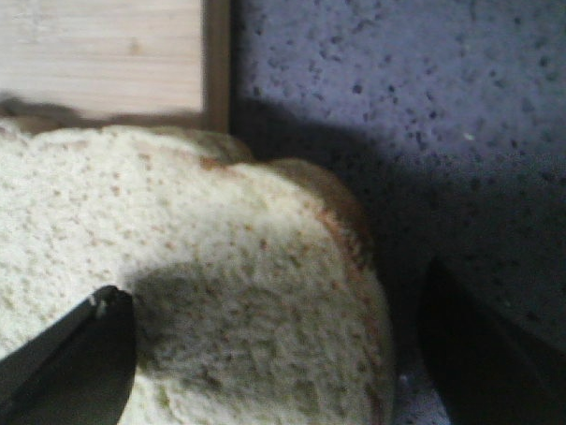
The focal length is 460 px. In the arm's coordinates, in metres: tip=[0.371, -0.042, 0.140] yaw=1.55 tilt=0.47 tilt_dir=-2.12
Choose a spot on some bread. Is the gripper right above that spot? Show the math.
Bread: pixel (240, 256)
Spot straight below the gripper: (275, 316)
Error right in the picture ≈ -0.007 m
Error up in the picture ≈ 0.016 m
Picture right, in the arm's axes = (cos(yaw), sin(yaw)) = (cos(1.55), sin(1.55)) = (0.021, 1.000)
Picture up, in the arm's axes = (-sin(yaw), cos(yaw)) = (-1.000, 0.021)
Move = error right × picture right + error up × picture up = -0.007 × (0.021, 1.000) + 0.016 × (-1.000, 0.021) = (-0.016, -0.007) m
New position = tip + move = (0.371, -0.042) + (-0.016, -0.007) = (0.355, -0.049) m
Distance to move = √((-0.016)² + (-0.007)²) = 0.017 m
Lined up (within 0.02 m)? 0.017 < 0.02, so yes
